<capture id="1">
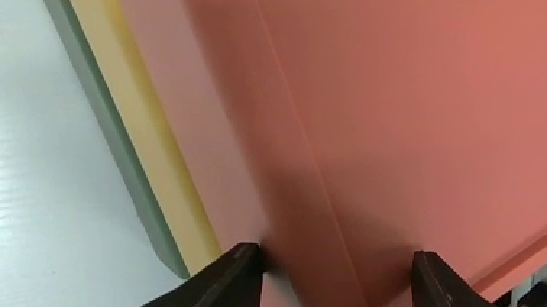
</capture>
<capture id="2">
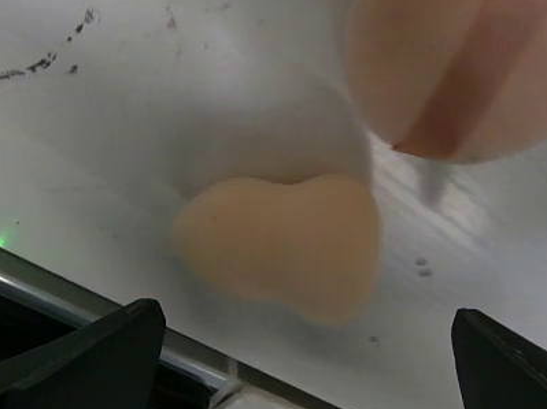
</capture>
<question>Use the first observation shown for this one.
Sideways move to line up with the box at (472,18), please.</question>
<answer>Right 36 millimetres.</answer>
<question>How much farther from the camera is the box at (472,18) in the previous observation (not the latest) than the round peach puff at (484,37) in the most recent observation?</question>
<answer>37 millimetres.</answer>
